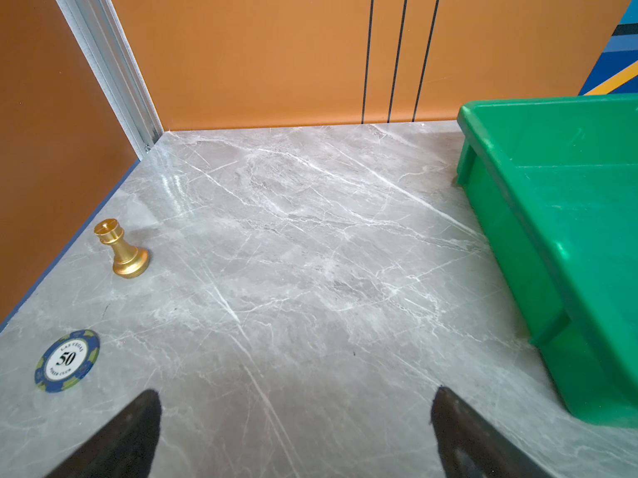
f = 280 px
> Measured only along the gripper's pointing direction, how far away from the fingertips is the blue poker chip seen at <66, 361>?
~3.0 in.
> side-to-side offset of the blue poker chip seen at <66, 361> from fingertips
6.3 in left.
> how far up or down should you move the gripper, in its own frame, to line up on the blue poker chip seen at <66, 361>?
2.6 in down.
